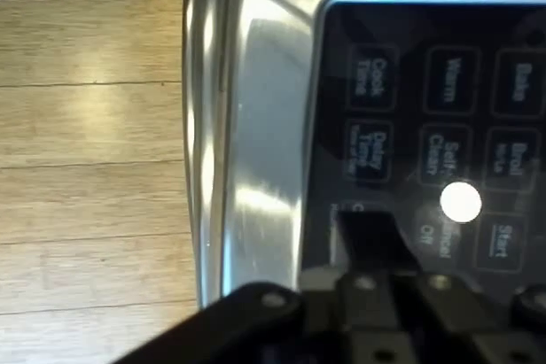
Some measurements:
The range from the camera to the button display at pixel <453, 61> is 19 centimetres.
